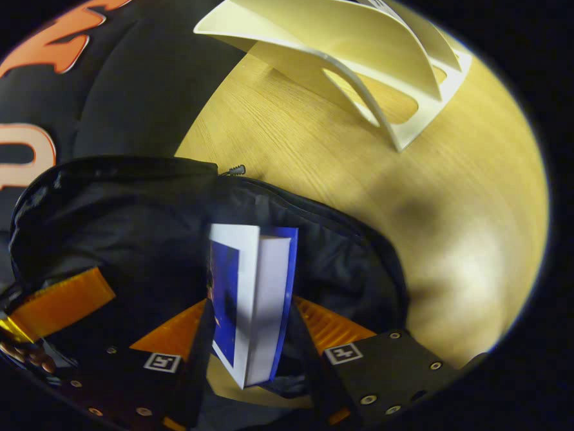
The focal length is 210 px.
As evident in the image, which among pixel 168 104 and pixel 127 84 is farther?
pixel 168 104

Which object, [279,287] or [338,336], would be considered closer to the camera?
[338,336]

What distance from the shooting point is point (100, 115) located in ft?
0.917

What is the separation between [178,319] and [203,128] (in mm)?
489

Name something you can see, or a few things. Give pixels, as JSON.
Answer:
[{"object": "schoolbag", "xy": [134, 222]}, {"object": "blue-covered book", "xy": [252, 300]}]

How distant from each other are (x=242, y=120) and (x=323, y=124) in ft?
0.587

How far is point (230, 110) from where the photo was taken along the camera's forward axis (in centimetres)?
37.0

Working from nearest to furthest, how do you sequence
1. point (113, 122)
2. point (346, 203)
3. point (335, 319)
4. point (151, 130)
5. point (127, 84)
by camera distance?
1. point (335, 319)
2. point (346, 203)
3. point (127, 84)
4. point (113, 122)
5. point (151, 130)

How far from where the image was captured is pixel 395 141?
0.526ft

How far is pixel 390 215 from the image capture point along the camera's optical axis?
0.177 m

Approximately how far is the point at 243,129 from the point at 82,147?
1.438 feet

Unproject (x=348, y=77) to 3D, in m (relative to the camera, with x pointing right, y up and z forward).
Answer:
(0.041, 0.087, 0.090)

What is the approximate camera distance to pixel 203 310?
121 millimetres

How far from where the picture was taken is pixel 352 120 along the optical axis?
0.206 metres

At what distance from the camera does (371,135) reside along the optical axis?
0.627 ft

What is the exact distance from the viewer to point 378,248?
0.179 meters

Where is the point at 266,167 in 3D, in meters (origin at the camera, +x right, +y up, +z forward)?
(-0.027, 0.077, 0.285)

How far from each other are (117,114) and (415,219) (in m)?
0.596
